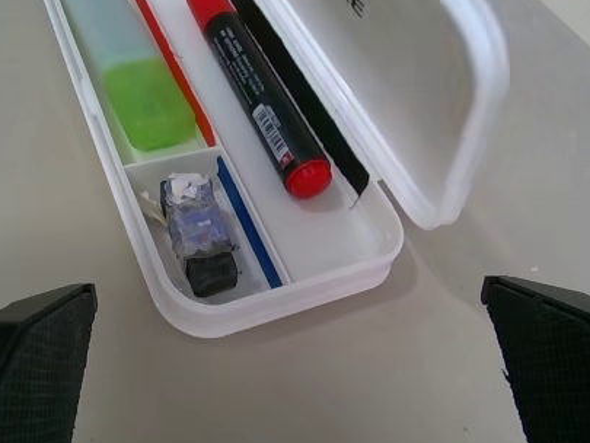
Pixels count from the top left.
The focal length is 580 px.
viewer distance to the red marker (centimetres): 23
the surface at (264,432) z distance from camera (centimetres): 16
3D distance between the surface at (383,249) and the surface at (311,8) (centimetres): 11
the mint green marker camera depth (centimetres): Not in this picture
